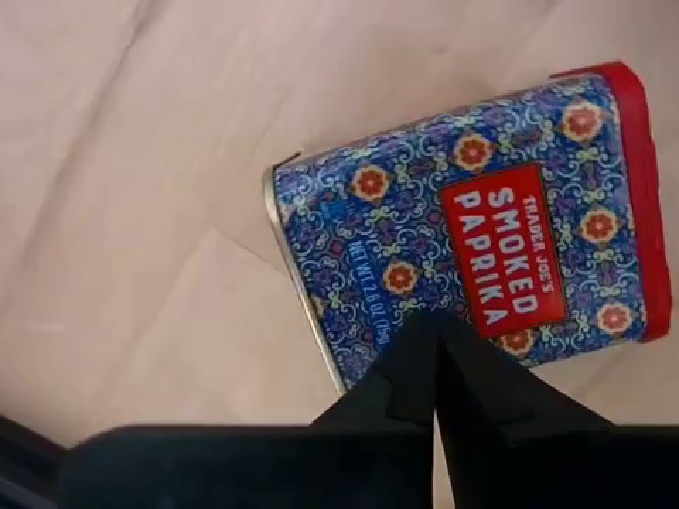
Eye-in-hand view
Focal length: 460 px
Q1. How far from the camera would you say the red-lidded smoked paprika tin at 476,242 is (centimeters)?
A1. 9.6

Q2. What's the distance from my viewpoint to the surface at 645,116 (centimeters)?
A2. 8.6

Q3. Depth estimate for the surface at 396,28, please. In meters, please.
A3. 0.120

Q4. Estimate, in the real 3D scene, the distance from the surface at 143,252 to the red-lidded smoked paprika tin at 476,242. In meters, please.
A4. 0.105

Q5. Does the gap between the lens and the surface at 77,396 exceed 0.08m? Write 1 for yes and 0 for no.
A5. 1

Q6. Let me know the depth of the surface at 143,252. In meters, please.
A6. 0.150

